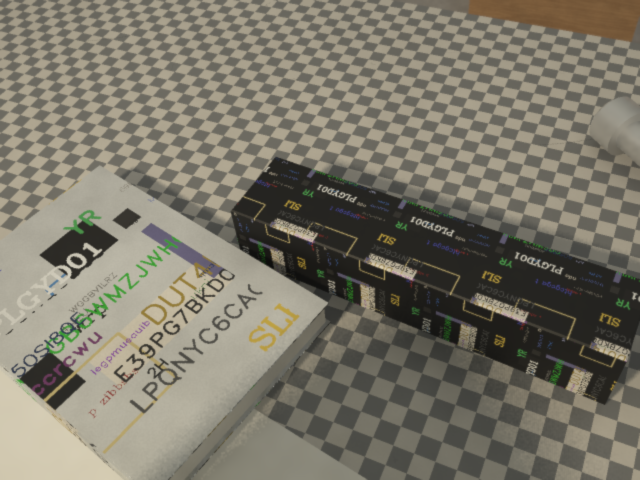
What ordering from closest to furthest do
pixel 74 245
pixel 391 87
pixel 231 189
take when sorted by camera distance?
1. pixel 74 245
2. pixel 231 189
3. pixel 391 87

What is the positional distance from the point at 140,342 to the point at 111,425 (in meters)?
0.044

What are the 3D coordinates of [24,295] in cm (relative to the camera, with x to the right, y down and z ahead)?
(-15.5, 2.9, 36.7)

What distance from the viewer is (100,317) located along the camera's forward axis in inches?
13.94

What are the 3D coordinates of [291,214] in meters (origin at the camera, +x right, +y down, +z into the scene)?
(-0.015, -0.013, 0.361)

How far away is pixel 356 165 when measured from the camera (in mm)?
439

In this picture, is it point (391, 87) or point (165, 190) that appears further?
point (391, 87)

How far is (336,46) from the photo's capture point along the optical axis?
0.523m

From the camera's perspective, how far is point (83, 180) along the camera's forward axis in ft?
1.379

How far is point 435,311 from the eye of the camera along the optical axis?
1.109 ft

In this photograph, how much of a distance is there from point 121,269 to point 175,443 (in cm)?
10.8

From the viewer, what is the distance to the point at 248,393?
32.7cm

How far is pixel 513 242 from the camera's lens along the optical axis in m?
0.339

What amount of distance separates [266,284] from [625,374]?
0.180m

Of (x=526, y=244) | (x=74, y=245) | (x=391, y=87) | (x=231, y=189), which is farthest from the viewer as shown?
(x=391, y=87)

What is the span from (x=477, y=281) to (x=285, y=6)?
0.331 metres

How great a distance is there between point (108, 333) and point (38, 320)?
0.039 metres

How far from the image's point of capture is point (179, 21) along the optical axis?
560mm

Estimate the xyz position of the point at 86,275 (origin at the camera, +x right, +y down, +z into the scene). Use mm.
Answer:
(-124, 19, 372)

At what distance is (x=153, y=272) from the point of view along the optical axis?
37.0cm

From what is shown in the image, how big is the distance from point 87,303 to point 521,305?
215 mm
